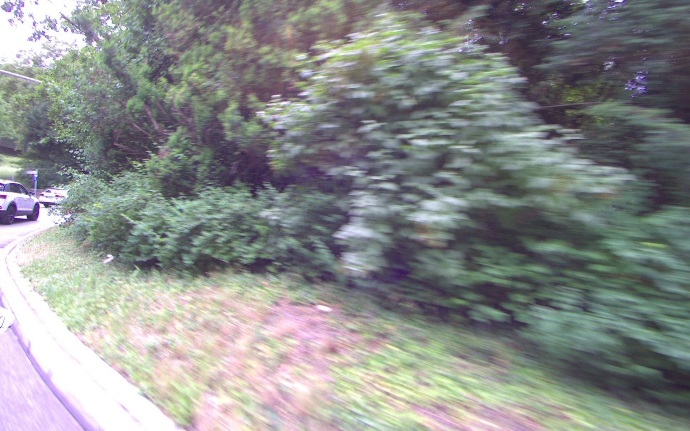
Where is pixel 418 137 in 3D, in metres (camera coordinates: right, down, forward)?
(0.52, -0.62, 2.59)

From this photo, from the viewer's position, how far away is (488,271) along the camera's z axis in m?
2.54

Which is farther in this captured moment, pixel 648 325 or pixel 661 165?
pixel 661 165

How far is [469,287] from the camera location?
2602 millimetres

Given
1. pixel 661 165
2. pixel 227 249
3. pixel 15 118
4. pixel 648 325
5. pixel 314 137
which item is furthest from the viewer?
pixel 15 118

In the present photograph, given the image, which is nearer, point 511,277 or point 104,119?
point 511,277

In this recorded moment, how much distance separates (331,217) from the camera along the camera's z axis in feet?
11.4

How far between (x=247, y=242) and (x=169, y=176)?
5.88ft

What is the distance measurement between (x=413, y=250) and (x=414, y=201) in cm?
38

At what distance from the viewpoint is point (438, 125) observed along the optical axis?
8.66 feet

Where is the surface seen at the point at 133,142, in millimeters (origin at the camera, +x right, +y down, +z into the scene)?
(-3519, -1320, 5858)

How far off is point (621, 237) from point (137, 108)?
616 centimetres

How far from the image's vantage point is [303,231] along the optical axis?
3.78 m

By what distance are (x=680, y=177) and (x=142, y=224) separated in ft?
17.5

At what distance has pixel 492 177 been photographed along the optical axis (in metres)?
2.47

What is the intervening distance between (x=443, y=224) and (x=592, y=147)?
210 centimetres

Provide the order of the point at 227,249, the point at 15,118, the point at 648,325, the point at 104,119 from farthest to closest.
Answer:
1. the point at 15,118
2. the point at 104,119
3. the point at 227,249
4. the point at 648,325

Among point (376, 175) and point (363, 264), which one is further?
point (376, 175)

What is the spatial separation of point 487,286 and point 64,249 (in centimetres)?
749

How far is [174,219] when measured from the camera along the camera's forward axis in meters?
4.38

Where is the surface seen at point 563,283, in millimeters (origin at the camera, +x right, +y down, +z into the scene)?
(1518, 394, 2481)

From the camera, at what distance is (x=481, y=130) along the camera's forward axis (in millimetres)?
2456

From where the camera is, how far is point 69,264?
19.1 ft
